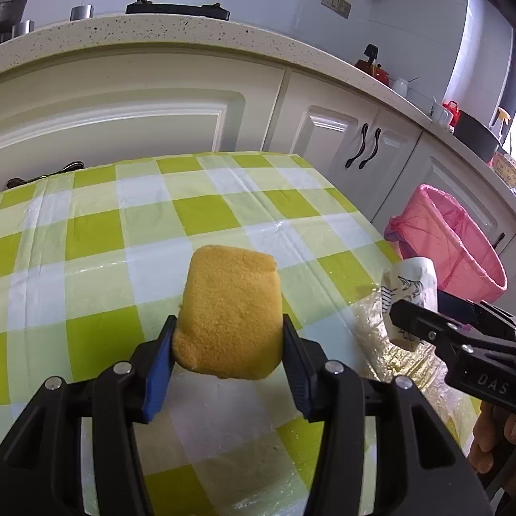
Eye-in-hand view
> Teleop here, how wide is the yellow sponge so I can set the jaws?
About 48 millimeters
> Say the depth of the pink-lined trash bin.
About 237 millimeters
